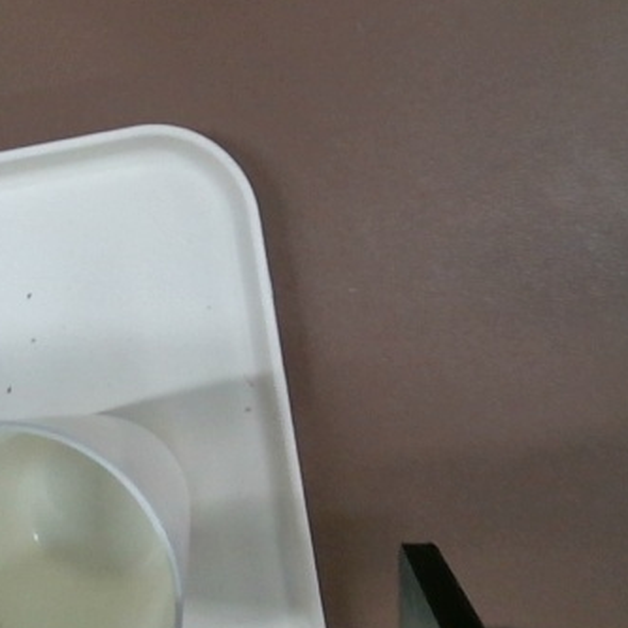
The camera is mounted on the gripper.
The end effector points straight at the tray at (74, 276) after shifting 4.0 centimetres to the left and 5.6 centimetres up.
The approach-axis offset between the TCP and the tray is 8.4 centimetres.
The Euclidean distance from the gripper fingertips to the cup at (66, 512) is 8.3 centimetres.
